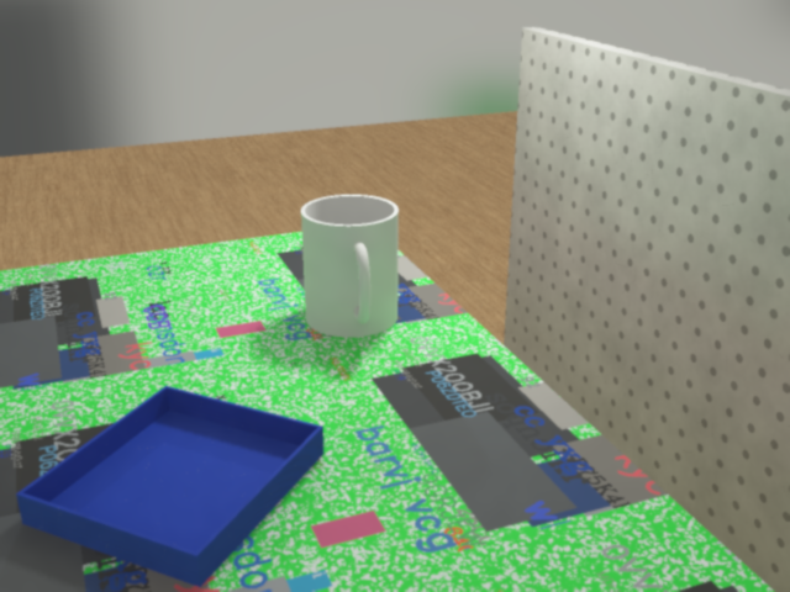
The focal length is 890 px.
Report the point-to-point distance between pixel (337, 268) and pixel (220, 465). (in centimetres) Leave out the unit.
22.8
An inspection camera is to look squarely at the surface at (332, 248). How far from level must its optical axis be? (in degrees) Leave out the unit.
0
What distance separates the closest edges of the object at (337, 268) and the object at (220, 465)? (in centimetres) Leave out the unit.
15.0
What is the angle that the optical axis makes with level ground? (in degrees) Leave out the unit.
24
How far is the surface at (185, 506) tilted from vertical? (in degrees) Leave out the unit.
90
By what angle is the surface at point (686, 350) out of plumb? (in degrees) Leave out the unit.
0
